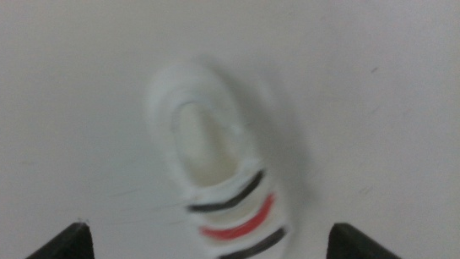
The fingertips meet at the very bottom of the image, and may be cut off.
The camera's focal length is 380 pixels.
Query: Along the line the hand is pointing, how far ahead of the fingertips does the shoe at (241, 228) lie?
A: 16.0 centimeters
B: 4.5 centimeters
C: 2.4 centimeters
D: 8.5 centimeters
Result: D
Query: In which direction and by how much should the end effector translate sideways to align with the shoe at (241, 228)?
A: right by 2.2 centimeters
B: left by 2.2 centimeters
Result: A
